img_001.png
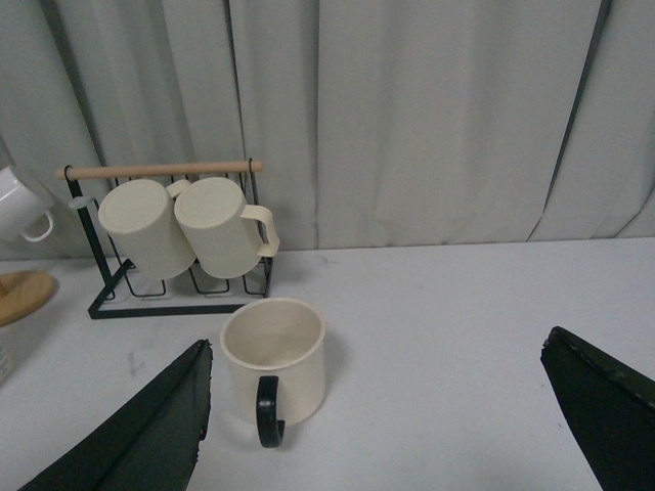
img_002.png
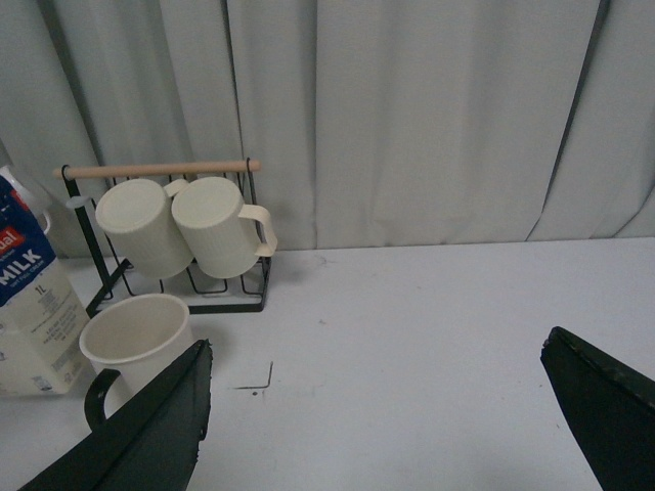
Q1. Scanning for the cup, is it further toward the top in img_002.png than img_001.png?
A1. Yes

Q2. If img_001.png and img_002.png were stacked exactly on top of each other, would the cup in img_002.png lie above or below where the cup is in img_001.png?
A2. Above

